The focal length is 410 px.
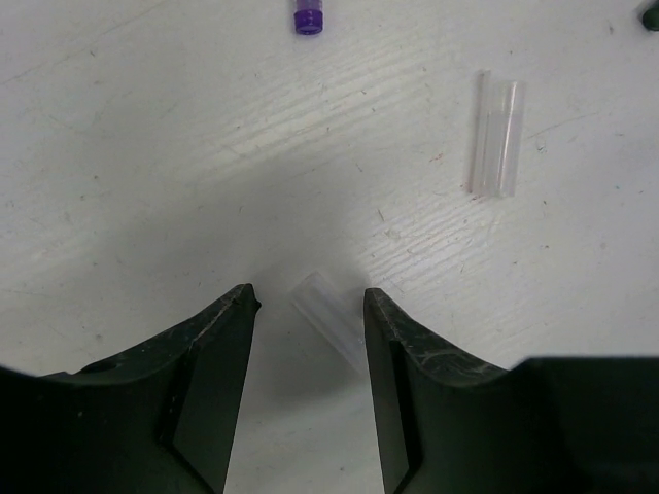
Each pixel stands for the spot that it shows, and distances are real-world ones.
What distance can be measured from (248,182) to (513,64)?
10.5 cm

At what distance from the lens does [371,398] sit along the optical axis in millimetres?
165

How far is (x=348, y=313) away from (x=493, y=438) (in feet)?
0.373

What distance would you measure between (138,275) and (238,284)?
0.036m

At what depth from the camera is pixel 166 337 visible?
0.313 feet

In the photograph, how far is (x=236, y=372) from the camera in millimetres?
124

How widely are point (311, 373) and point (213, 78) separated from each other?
11.5 cm

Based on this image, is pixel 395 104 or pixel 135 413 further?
pixel 395 104

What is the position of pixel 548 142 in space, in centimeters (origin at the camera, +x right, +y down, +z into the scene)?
(8.5, -4.1, 15.1)

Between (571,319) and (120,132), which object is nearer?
(120,132)

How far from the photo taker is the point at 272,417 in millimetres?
163

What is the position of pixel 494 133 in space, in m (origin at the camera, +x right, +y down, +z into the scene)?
(0.064, -0.044, 0.149)

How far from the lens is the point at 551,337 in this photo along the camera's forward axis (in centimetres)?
16.6

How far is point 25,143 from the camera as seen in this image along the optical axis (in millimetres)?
137

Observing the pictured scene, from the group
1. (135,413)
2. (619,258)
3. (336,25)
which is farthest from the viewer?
(619,258)

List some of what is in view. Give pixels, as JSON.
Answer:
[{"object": "clear tube", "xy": [495, 134]}, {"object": "short clear cap", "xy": [326, 318]}]

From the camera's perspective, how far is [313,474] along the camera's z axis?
6.65 inches

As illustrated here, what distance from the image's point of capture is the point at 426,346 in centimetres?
8.9
